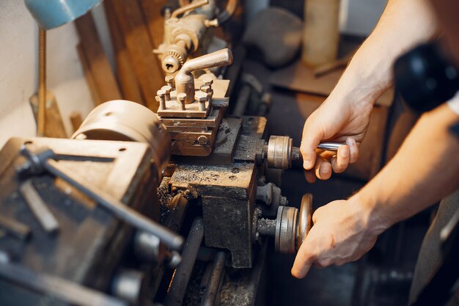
Which is more close to camera, the metal pin @ column 39, row 208 or the metal block @ column 215, row 179?
A) the metal pin B) the metal block
=> A
Give me the longest visible dimension of the metal lever @ column 96, row 194.
A) 41 centimetres B) 22 centimetres C) 12 centimetres
=> B
Compare the depth of the metal handle grip @ column 330, row 145 and the metal lever @ column 96, row 194; which is closer to the camera?
A) the metal lever B) the metal handle grip
=> A
